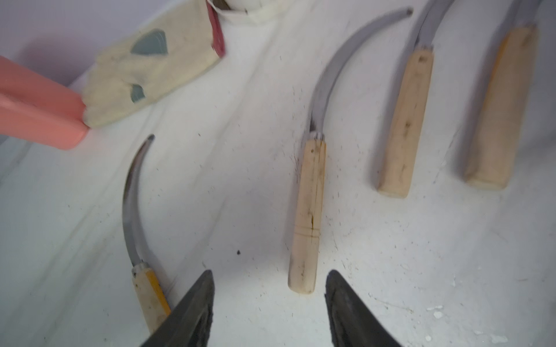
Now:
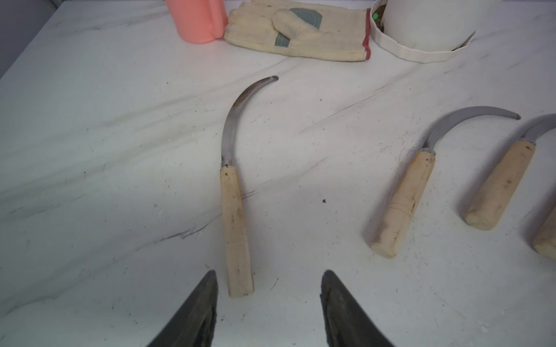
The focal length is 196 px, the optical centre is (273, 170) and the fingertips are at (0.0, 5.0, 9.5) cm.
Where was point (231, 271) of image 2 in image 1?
out of view
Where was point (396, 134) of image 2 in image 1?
[283, 126]
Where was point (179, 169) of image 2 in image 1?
[109, 292]
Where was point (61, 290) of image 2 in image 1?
out of view
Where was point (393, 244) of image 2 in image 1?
[303, 282]
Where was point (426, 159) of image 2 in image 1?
[311, 151]
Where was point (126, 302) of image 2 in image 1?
out of view
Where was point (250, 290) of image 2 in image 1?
out of view
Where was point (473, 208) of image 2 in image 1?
[379, 181]
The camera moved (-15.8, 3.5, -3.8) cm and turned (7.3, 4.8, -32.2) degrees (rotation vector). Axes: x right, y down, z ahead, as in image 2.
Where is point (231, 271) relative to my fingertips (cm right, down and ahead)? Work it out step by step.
In image 1: out of view, so can't triangulate
Estimated depth ≈ 18.5 cm
Right of the camera ≈ -4.0 cm
Down from the camera ≈ 9.0 cm
From the fingertips = (right, down, depth) - fingertips = (-4.0, 9.0, 18.5) - (0.0, 5.0, 9.5) = (-4.0, 4.0, 9.0) cm
Between the fingers? no
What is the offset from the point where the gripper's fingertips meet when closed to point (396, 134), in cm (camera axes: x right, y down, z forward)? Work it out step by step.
In image 1: (283, 126)
Lens distortion: small
With the camera's turn undone = (283, 126) rotated by (-7.3, -4.8, 32.2) degrees = (282, 158)
Shift in x = 282 - 396 = -114 px
Pixels from centre = 282 - 273 = 9 px
Depth = (focal length · move right - pixels from centre · move ahead) / shift = (196 · (-15.8) - 9 · (-3.8)) / (-114) = (-3096.8 - (-34.2)) / (-114) = -3062.6 / (-114) = 26.9 cm
Right of the camera ≈ 16.9 cm
Down from the camera ≈ -4.7 cm
From the fingertips = (right, down, depth) - fingertips = (16.9, -4.7, 26.9) - (0.0, 5.0, 9.5) = (16.9, -9.7, 17.4) cm
Between the fingers? no
